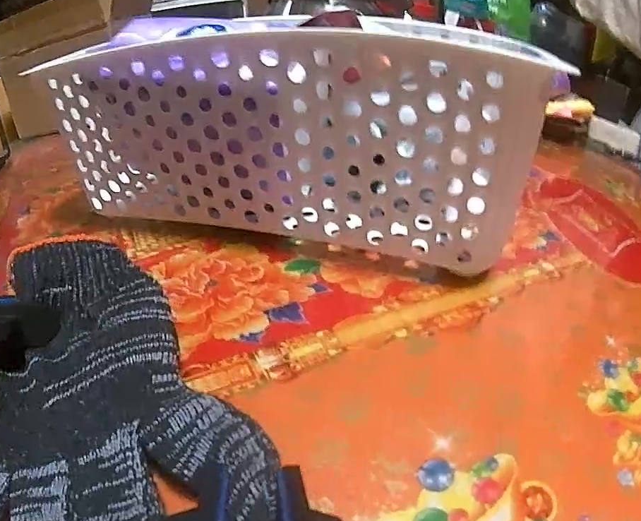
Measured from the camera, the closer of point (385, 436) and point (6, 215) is point (385, 436).
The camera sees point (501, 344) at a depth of 19.1 centimeters.
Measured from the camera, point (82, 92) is 20.5 centimeters away.
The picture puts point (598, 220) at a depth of 31.4 centimeters.
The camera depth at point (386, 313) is 20.5 centimeters.
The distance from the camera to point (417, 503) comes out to 12.7 centimeters.
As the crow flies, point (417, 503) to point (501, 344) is 9.3 centimeters.
